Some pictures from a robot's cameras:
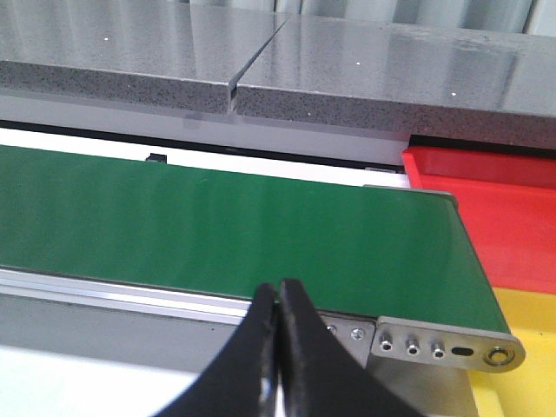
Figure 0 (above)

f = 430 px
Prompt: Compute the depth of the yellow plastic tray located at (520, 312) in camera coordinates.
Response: 0.328 m

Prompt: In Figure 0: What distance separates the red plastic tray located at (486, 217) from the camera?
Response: 0.464 m

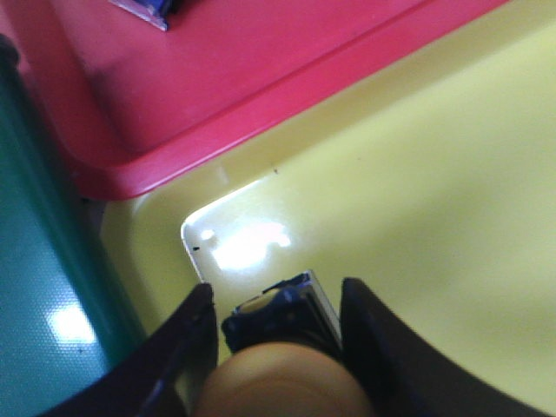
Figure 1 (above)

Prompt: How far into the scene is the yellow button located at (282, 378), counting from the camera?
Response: 0.085 m

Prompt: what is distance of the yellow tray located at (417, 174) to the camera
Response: 0.196 m

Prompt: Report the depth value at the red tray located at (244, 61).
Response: 0.204 m

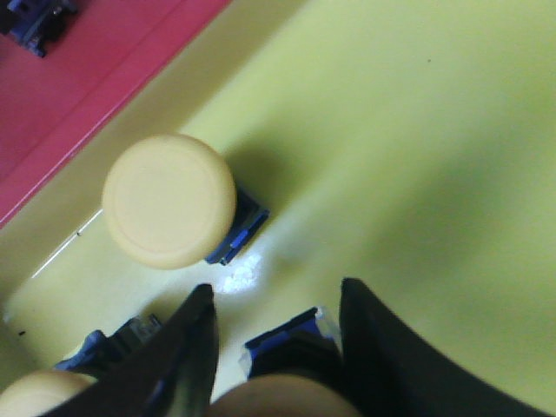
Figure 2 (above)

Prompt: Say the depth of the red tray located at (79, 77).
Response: 0.209 m

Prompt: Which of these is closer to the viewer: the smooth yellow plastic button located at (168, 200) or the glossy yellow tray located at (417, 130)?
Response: the smooth yellow plastic button

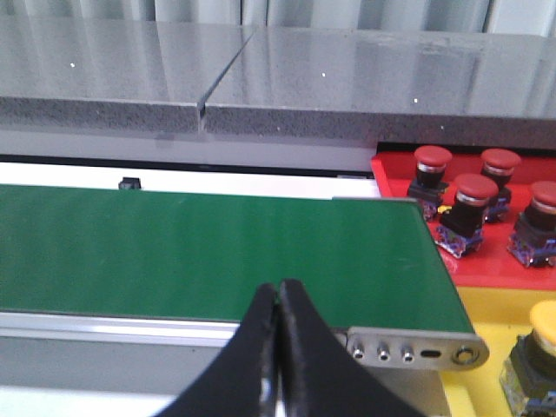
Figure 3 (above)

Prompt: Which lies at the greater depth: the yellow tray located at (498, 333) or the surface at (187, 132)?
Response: the surface at (187, 132)

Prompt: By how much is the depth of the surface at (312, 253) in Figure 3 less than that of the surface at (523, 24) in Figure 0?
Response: 0.757 m

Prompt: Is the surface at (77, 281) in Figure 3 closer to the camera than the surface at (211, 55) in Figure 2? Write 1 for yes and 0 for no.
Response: 0

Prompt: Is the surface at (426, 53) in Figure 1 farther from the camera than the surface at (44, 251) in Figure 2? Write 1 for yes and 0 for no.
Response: 0

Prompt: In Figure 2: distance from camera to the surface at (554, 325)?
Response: 0.180 m

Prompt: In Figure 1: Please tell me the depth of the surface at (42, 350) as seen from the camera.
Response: 0.135 m

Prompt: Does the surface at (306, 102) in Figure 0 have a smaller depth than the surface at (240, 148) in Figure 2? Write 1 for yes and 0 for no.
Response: 0

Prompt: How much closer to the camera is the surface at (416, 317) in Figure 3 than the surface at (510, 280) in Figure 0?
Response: 0.071 m

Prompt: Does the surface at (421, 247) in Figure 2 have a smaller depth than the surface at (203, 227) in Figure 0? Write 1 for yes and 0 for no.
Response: 1

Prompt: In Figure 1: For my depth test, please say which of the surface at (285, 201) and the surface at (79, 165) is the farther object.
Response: the surface at (285, 201)

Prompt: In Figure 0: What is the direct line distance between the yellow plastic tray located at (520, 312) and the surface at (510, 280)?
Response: 0.025 m

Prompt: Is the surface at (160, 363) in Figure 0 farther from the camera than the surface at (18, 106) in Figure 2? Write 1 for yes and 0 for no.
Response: 1

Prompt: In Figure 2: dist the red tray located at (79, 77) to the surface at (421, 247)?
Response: 0.179 m

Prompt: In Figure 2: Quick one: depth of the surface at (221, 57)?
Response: 0.194 m

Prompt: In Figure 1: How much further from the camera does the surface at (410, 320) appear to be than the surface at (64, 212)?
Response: 0.051 m

